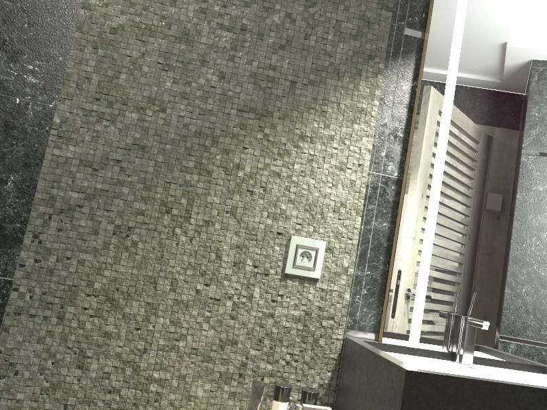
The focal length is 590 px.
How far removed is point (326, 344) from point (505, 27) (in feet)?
4.47

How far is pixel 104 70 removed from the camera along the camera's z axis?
2.01 meters

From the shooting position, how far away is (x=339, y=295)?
2.04 metres

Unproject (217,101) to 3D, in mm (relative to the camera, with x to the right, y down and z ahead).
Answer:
(-188, -353, 2043)

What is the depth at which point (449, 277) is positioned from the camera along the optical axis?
6.71 ft

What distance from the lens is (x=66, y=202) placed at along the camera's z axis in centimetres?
196

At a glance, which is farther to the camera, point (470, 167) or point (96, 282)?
point (470, 167)

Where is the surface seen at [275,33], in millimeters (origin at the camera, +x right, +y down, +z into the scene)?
(8, -606, 2088)

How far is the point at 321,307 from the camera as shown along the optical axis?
79.8 inches

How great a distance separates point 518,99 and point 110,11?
58.5 inches

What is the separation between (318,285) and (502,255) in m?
0.68

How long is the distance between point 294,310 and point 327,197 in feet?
1.31

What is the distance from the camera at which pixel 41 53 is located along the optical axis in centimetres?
199

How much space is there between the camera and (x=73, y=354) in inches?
75.9

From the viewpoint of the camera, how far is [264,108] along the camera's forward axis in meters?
2.06

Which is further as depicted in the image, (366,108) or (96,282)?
(366,108)

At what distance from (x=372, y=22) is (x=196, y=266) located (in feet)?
3.53

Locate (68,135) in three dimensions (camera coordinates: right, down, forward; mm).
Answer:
(-643, -223, 1976)

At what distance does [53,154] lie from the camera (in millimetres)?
1967

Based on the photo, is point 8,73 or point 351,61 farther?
point 351,61

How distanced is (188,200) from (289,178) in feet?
1.12
